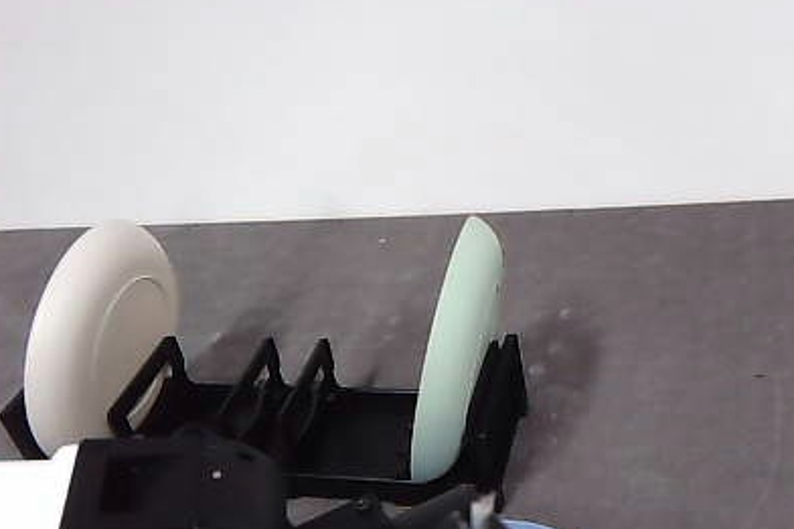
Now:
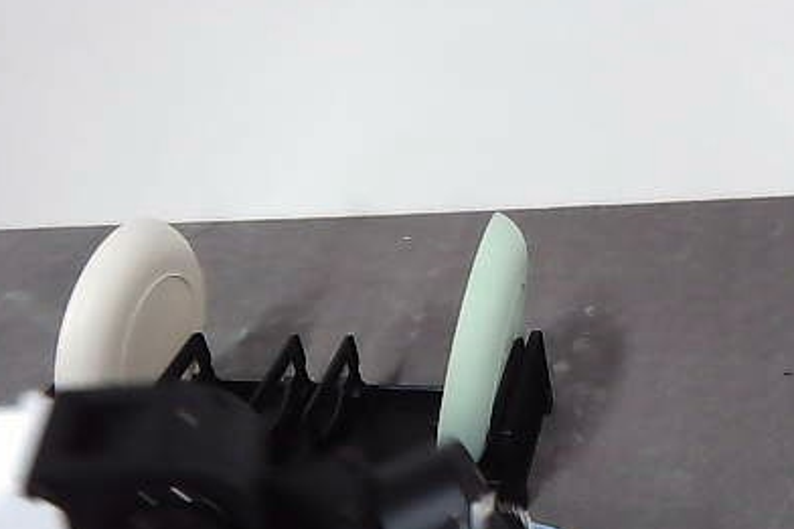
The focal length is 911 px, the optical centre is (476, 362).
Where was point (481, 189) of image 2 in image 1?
[455, 190]
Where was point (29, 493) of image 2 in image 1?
moved
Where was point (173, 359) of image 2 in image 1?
[145, 362]
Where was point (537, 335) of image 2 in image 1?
[512, 338]
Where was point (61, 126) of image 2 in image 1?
[32, 127]
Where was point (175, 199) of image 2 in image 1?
[149, 201]
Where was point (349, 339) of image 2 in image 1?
[323, 342]
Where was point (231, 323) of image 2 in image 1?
[204, 326]
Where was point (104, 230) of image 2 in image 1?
[74, 231]
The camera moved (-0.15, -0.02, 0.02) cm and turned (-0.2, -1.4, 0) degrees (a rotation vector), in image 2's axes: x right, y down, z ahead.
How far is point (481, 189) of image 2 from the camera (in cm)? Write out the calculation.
Match in image 1: (455, 190)
Lens distortion: small
With the camera's turn undone = (455, 190) rotated by (0.2, 1.4, 0) degrees = (477, 187)
Disparity in x = 477 - 481 = -4 px, too small to triangulate
Depth ≈ 99.1 cm
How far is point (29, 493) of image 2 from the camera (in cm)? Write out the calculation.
Match in image 1: it moved, so can't triangulate
Depth ≈ 28.6 cm
